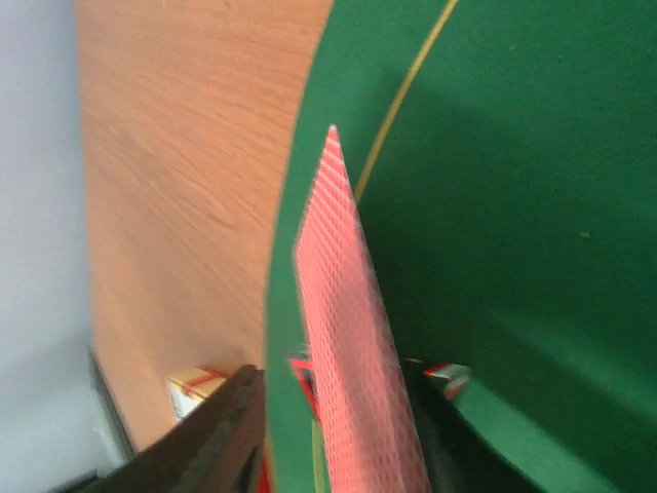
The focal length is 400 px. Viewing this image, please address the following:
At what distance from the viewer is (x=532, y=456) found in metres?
0.090

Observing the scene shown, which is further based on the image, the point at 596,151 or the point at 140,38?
the point at 140,38

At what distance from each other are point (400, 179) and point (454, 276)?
2.9cm

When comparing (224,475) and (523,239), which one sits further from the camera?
(523,239)

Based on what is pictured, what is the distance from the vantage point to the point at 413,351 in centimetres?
11.2

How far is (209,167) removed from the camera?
0.196 m

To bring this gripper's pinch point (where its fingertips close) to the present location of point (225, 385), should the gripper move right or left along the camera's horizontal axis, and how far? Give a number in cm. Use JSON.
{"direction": "left", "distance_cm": 2.1}

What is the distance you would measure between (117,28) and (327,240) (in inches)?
10.37

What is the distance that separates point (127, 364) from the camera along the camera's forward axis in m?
0.399

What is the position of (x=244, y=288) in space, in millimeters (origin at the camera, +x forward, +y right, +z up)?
(187, -39, -20)

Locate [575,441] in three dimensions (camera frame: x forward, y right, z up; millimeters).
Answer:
(82, 51, -40)

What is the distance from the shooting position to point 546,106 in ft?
0.253

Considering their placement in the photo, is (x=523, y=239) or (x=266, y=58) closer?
(x=523, y=239)

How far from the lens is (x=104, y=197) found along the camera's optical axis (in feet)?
1.221

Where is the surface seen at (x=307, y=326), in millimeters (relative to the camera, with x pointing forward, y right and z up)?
(141, -8, -28)

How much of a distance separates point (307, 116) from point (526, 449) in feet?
0.363

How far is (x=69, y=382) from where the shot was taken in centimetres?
58.2

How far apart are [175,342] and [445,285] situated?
0.230 m

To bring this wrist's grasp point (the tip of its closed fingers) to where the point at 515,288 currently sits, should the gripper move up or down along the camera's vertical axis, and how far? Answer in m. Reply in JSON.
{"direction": "up", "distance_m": 0.025}

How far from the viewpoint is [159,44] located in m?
0.222

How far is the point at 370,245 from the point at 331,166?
0.084ft

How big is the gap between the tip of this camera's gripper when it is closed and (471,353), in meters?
0.035

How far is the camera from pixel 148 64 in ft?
0.783

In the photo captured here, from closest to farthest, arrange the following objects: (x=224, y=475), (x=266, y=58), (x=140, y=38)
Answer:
1. (x=224, y=475)
2. (x=266, y=58)
3. (x=140, y=38)

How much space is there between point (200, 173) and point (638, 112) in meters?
0.182

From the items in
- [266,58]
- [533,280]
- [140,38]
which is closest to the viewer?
[533,280]

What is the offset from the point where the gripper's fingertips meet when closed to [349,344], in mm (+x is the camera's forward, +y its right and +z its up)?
(2, 4, 10)
